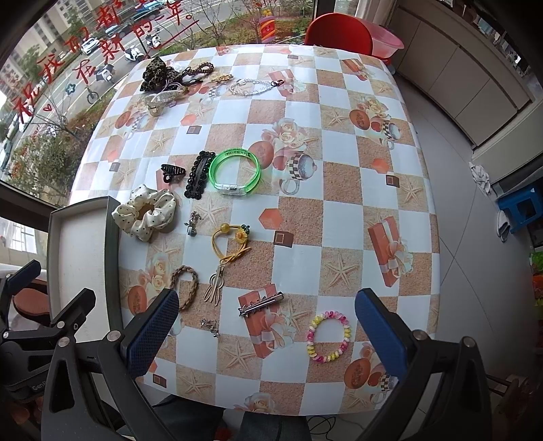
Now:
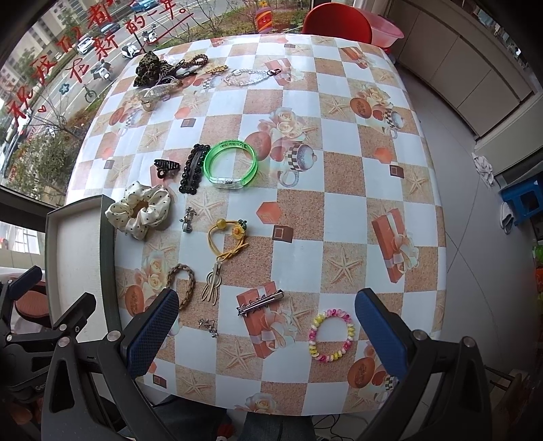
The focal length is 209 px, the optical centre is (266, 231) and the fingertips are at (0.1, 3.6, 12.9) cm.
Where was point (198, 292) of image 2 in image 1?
[200, 293]
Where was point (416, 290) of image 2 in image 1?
[410, 294]
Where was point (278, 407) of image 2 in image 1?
[276, 407]
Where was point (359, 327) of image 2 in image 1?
[357, 328]
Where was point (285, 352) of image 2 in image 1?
[284, 353]
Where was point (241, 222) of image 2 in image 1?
[244, 227]
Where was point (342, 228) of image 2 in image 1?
[339, 235]
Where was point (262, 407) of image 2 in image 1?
[261, 407]
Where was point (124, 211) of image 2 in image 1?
[130, 213]
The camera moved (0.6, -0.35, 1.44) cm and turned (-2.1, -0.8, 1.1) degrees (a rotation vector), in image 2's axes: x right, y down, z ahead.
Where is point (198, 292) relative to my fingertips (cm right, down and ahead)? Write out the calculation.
Match in image 1: (200, 293)
Lens distortion: small
Corrected for the turn = (200, 293) rotated by (2.1, 0.8, -1.1) degrees = (205, 286)
Parallax in x = 205 - 198 = 7 px, too small to triangulate
Depth by eye: about 26.1 cm
Right of the camera: about -9.1 cm
Down from the camera: about 8.1 cm
Offset = (right, down, depth) - fingertips = (-9.1, 8.1, 26.1) - (0.1, 3.6, 12.9) = (-9.2, 4.5, 13.2) cm
Between the fingers? no
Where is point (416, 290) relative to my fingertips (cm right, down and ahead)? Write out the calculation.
Match in image 1: (410, 294)
Lens distortion: too large to triangulate
Depth by eye: about 23.6 cm
Right of the camera: about 21.7 cm
Down from the camera: about 8.6 cm
Offset = (right, down, depth) - fingertips = (21.7, 8.6, 23.6) - (0.1, 3.6, 12.9) = (21.6, 5.0, 10.7) cm
Between the fingers? no
